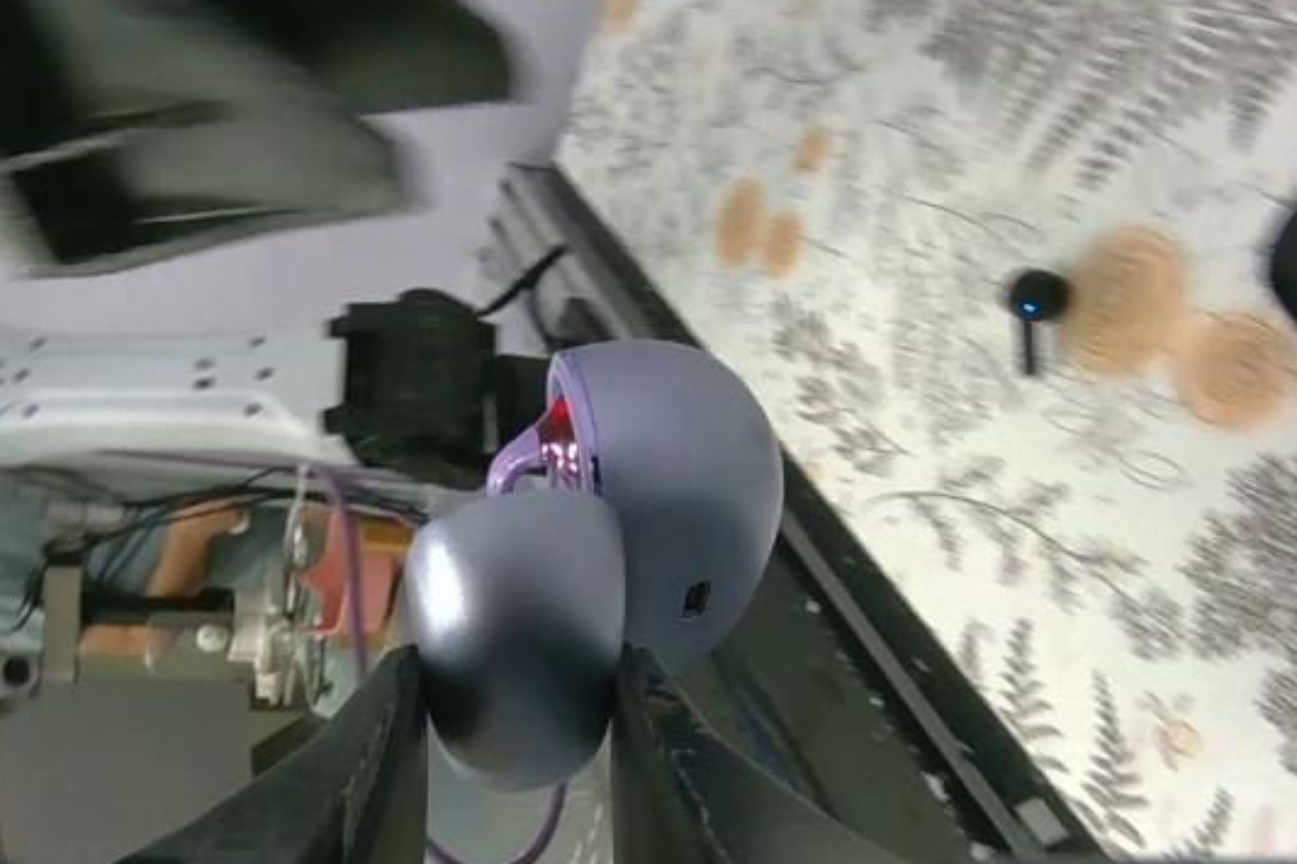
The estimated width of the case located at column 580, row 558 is 2.4 cm.
